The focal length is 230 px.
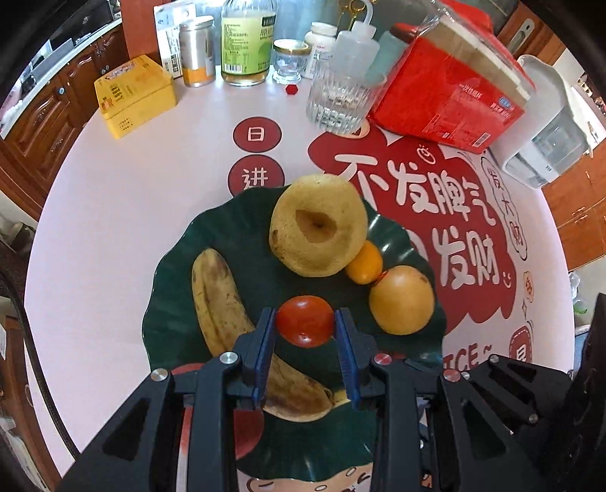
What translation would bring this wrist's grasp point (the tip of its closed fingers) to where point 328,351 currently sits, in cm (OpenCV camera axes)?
(2.1, 3.9, 4.0)

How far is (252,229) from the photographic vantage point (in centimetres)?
17.7

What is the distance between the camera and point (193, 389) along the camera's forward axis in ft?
0.213

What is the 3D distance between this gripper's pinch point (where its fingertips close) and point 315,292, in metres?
0.054

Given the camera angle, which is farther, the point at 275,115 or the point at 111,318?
the point at 275,115

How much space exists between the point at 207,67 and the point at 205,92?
0.042 meters

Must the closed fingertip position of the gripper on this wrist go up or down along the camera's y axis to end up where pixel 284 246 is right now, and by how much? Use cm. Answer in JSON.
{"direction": "up", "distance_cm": 4.1}

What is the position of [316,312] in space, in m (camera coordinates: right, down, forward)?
(0.008, 0.028, 0.116)

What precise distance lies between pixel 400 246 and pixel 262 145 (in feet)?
0.580

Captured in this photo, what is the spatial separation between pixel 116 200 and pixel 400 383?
10.79 inches

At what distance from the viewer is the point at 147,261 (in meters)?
0.172

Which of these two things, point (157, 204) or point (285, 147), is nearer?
point (157, 204)

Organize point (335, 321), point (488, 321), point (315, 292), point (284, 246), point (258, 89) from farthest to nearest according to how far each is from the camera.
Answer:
point (258, 89)
point (488, 321)
point (315, 292)
point (284, 246)
point (335, 321)

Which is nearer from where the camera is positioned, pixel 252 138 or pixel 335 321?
pixel 335 321

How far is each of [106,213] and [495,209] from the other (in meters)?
0.548

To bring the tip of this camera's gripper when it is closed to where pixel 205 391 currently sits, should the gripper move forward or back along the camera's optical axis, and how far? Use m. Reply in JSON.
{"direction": "back", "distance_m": 0.072}

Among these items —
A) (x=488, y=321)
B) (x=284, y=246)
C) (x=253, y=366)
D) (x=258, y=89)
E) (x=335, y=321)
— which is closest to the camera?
(x=253, y=366)

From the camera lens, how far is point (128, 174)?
0.193 m

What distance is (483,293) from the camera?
229 mm

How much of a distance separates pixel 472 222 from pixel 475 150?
0.622 feet

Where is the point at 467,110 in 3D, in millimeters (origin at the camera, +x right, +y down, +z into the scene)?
(236, -208, 217)

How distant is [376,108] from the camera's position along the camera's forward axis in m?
0.259

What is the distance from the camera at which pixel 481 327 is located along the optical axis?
0.700ft

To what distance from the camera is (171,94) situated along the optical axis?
0.705ft

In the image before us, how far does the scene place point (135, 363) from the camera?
0.142 meters

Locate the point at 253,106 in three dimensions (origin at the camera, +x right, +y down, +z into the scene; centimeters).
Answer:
(-6.2, -19.6, 25.4)

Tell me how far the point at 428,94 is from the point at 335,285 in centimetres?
26.1
